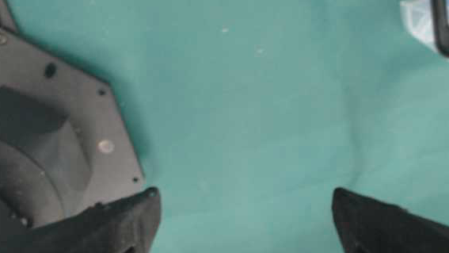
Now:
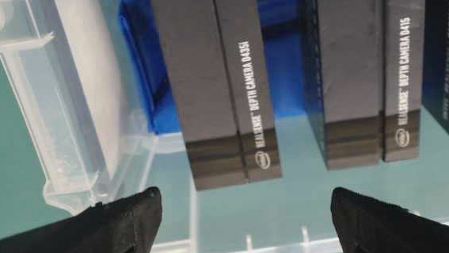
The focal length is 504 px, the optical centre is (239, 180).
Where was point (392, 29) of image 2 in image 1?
out of view
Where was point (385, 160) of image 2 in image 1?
out of view
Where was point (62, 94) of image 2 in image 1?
out of view
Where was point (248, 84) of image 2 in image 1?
out of view
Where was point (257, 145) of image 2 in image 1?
out of view
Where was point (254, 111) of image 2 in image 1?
out of view
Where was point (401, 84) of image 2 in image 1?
out of view
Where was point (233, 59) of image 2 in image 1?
out of view
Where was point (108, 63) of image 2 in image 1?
out of view
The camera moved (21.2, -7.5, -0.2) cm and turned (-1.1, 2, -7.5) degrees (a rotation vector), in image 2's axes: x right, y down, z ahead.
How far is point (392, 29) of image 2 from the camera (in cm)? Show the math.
Same point in image 1: out of view, so can't triangulate
Estimated depth ≈ 26.0 cm
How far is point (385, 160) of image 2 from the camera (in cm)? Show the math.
Same point in image 1: out of view, so can't triangulate
Estimated depth ≈ 29.7 cm
